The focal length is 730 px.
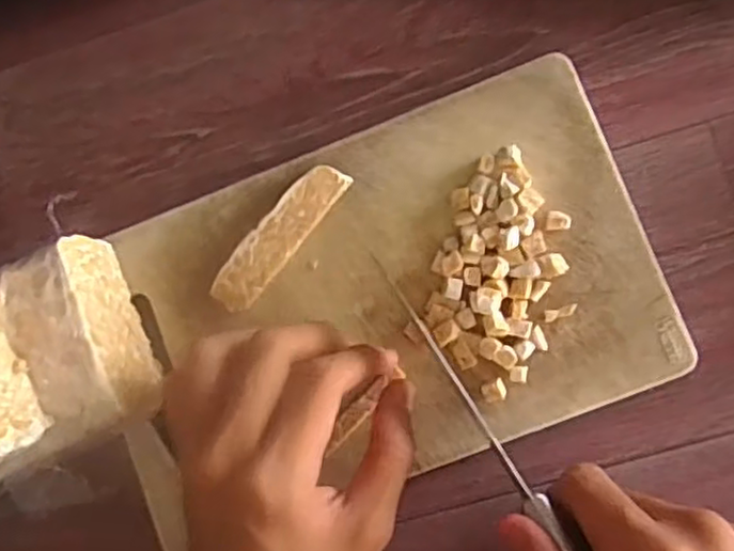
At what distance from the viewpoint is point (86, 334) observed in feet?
0.97

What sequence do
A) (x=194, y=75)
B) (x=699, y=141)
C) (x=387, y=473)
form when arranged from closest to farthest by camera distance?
(x=387, y=473)
(x=699, y=141)
(x=194, y=75)

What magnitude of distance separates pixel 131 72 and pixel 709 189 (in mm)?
275

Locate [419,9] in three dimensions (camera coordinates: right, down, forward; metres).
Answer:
(0.024, -0.124, 0.333)

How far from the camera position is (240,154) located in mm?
342

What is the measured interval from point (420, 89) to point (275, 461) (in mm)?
178

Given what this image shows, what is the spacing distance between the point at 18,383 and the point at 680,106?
302 millimetres

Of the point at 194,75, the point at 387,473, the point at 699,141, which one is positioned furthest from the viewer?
the point at 194,75

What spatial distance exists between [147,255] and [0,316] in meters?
0.07

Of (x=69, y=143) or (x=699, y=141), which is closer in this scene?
(x=699, y=141)

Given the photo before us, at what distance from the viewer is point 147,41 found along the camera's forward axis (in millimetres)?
356

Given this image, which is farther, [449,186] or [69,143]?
[69,143]

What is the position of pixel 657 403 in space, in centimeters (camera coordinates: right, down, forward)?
(12.5, 5.4, 31.2)

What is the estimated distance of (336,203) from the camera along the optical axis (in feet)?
1.06

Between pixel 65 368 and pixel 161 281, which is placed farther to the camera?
pixel 161 281

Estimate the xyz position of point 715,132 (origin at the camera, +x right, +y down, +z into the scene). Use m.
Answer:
(0.153, -0.063, 0.313)

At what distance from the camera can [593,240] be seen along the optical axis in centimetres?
31.0

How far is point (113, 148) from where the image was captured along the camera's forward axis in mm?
352

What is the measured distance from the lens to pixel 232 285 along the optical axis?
32.4cm

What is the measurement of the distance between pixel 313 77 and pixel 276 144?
0.120 ft

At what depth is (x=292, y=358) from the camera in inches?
11.11

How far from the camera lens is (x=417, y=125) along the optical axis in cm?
32.2

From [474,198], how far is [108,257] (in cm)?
16.6
